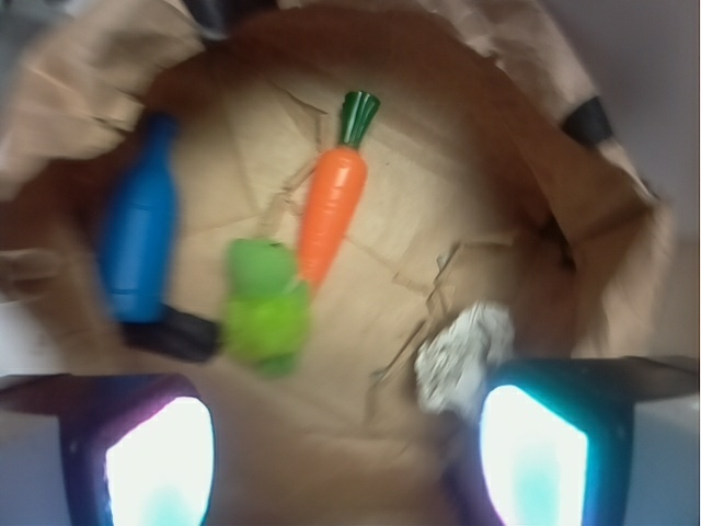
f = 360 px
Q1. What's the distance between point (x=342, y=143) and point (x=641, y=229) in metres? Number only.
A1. 0.145

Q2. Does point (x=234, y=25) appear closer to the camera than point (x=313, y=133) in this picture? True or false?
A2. true

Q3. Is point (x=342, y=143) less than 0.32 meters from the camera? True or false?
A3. true

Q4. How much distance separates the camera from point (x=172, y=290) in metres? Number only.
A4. 0.202

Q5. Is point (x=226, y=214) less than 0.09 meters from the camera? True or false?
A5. false

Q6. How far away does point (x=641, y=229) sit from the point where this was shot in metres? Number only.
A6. 0.117

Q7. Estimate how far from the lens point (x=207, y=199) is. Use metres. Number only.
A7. 0.205

